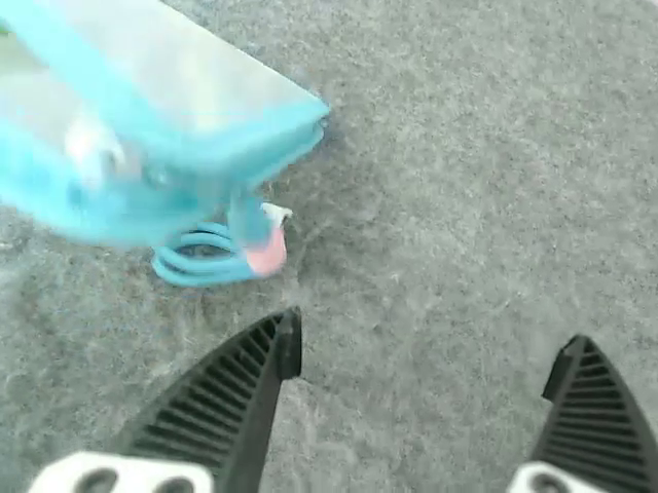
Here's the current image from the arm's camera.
Relative to the camera, the point at (x=172, y=279) sits at a depth of 241 mm.
In camera coordinates, the point at (x=642, y=451) has a depth of 82 mm.
In this image, the depth of the point at (x=452, y=438) is roughly 233 mm.
